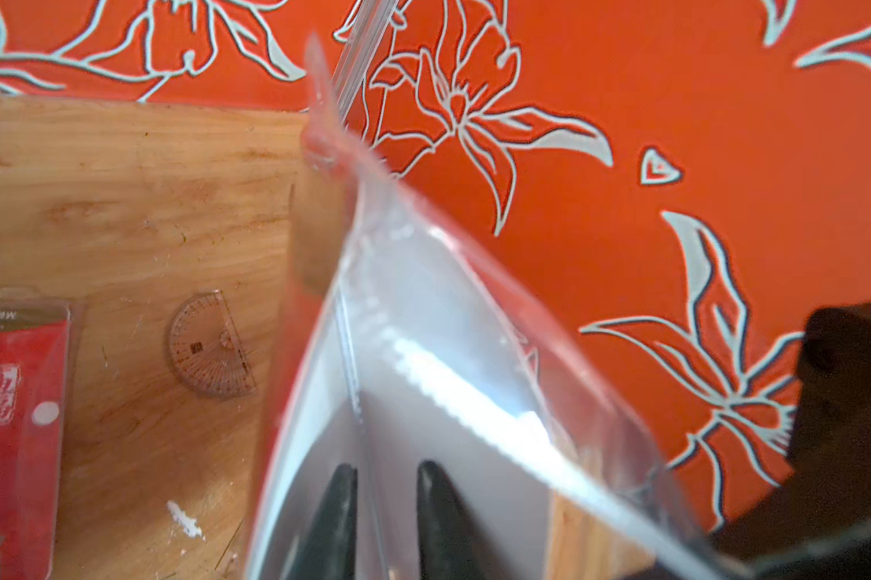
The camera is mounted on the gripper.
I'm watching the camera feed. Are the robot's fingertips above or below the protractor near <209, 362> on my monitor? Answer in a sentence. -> In the 2D image, the robot's fingertips are below the protractor near <209, 362>.
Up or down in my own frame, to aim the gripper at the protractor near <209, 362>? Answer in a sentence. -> Shift down.
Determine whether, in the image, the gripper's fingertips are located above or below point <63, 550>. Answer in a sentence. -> The gripper's fingertips appear above point <63, 550> in the image.
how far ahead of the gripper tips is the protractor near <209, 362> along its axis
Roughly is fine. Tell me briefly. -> About 18 centimeters, forward only.
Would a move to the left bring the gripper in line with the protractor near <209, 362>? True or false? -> True
